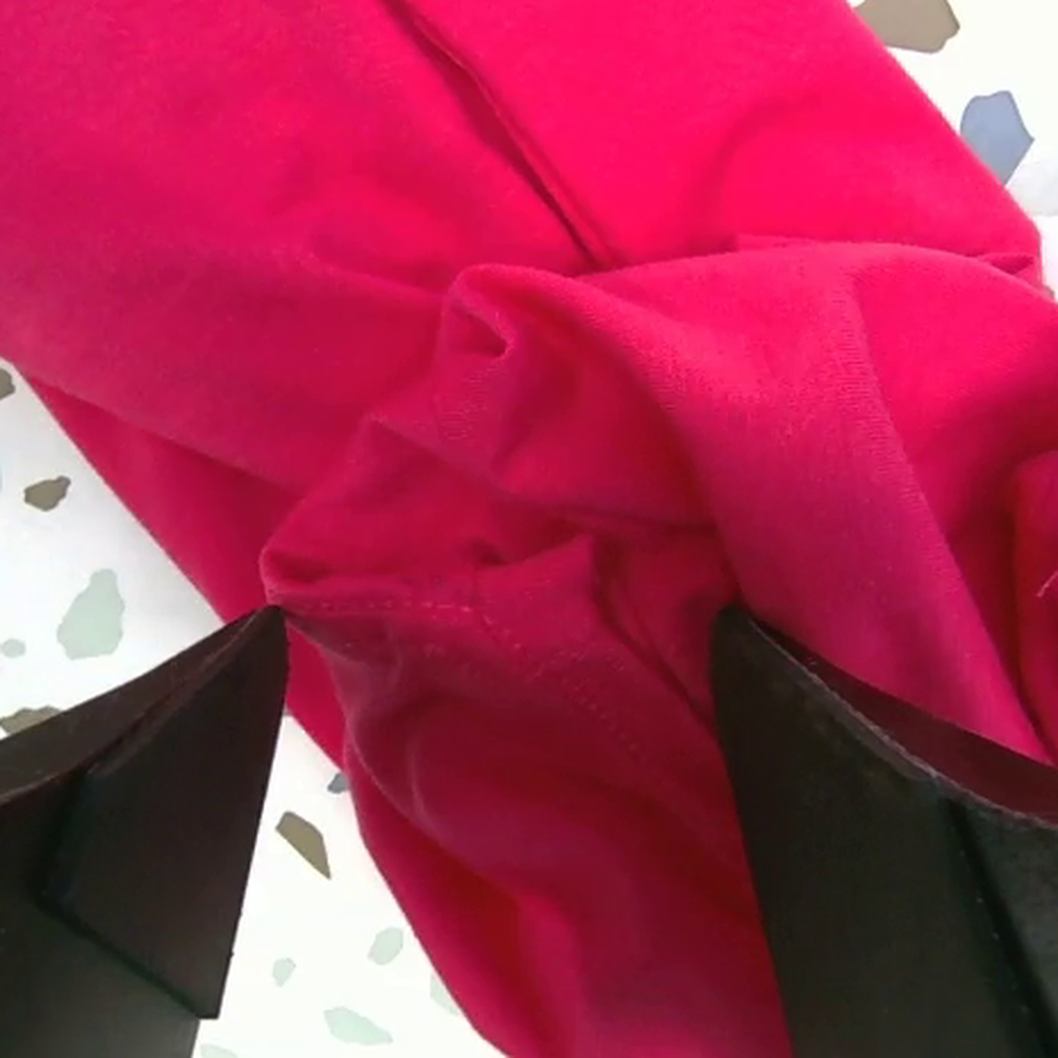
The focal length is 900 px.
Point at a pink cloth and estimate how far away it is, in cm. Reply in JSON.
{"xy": [560, 308], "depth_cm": 12.2}
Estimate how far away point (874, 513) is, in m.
0.11
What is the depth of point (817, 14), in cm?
14.0
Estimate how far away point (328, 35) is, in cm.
14.2
